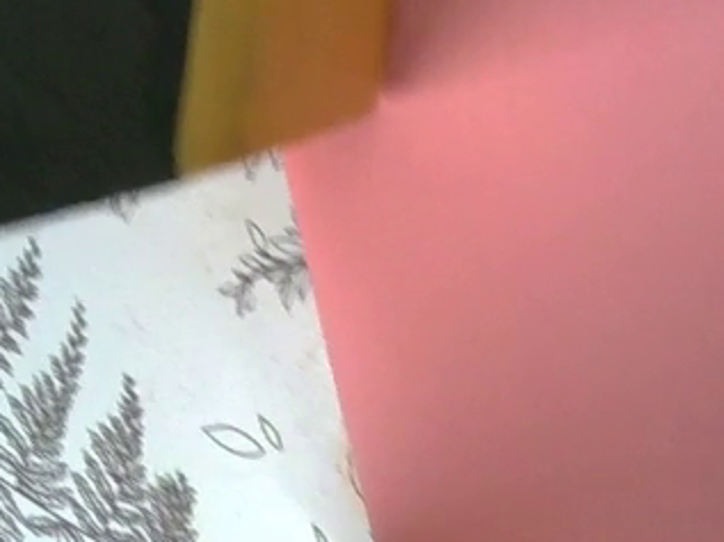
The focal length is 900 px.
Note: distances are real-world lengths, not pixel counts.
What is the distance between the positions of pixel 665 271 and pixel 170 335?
0.204ft

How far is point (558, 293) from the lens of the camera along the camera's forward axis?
8.7 cm

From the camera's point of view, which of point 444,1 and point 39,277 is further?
point 39,277

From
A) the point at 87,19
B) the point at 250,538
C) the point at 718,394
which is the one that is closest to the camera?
the point at 87,19

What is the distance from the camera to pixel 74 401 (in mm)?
127

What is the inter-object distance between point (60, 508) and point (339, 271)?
65 millimetres

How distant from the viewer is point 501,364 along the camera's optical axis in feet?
0.30

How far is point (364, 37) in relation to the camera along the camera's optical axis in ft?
0.27

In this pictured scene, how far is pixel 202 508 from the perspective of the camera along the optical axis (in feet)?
0.38

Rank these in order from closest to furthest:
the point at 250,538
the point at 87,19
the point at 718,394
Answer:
the point at 87,19 → the point at 718,394 → the point at 250,538

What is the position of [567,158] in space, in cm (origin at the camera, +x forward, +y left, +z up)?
(8.5, -1.9, 1.0)

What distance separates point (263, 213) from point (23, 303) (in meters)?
0.05

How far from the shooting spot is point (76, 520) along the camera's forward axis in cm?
13.1

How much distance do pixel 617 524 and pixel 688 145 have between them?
36 millimetres

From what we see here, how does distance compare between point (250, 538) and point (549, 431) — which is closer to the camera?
point (549, 431)

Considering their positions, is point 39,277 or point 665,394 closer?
point 665,394

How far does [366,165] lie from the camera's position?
0.315ft

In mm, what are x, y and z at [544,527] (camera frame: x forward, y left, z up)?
(90, -18, -26)

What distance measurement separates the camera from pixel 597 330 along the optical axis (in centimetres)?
8.5

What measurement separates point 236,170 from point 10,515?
74 mm

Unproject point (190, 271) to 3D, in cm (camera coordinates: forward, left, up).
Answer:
(11.2, 2.2, 0.0)

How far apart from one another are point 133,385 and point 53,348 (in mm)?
16

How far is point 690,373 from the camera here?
3.22 inches
